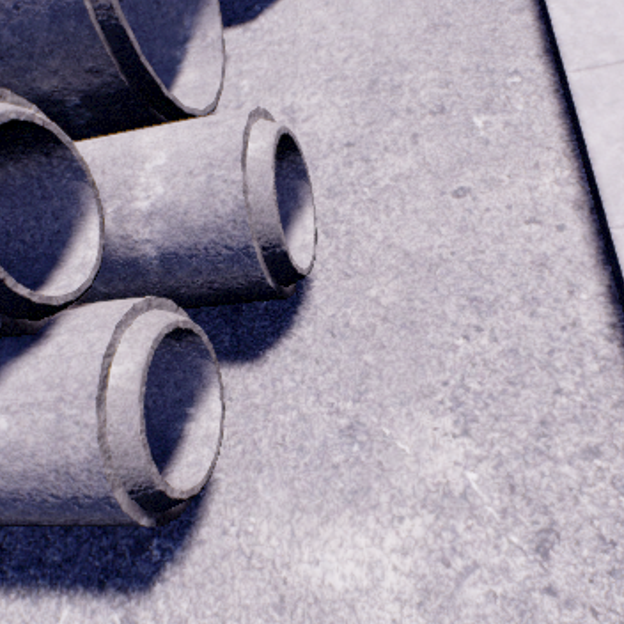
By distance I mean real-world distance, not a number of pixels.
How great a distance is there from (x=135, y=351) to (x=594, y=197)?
2.55 metres

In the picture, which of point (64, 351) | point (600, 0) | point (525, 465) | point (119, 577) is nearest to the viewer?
point (64, 351)

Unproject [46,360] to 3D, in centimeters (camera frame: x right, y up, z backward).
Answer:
(-110, -20, -234)

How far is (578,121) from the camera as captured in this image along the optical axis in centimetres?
333

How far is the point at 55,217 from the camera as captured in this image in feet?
9.39

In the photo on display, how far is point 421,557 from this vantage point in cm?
247

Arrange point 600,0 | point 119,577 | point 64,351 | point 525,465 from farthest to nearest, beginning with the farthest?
1. point 600,0
2. point 119,577
3. point 525,465
4. point 64,351

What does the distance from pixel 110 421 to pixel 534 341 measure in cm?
202

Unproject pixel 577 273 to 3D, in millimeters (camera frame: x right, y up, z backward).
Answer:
(1384, 199, -2970)

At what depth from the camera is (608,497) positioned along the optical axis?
2398 mm

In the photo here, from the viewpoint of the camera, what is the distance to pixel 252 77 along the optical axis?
4.68m

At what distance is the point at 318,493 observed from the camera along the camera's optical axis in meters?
2.73

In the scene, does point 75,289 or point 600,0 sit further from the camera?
point 600,0

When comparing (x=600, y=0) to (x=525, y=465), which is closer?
(x=525, y=465)

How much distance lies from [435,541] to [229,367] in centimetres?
144

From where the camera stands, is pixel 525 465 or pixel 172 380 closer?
pixel 525 465

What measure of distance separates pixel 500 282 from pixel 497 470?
1.02 m

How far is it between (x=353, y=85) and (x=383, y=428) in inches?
106

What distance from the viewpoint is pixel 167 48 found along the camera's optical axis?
4919 millimetres

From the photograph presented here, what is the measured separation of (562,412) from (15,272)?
2758 millimetres

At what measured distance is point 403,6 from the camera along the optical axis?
15.2 ft

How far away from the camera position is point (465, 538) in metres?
2.46

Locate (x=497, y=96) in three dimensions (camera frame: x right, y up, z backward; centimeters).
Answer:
(124, 144, -380)
